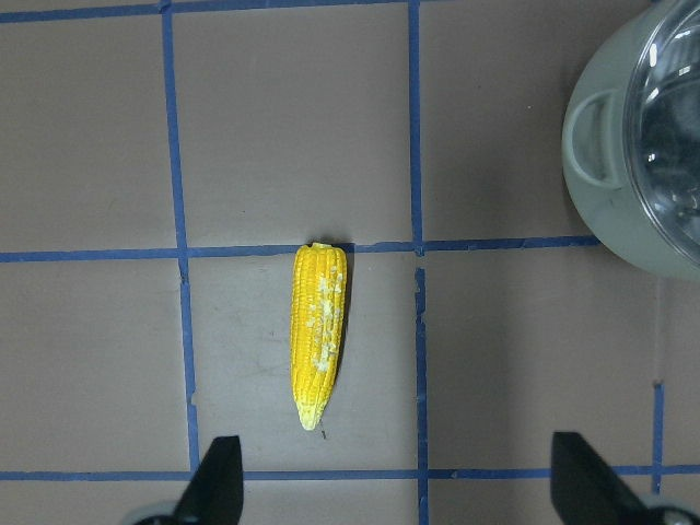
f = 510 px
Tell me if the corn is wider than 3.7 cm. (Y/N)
Y

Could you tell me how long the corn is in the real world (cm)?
18.4 cm

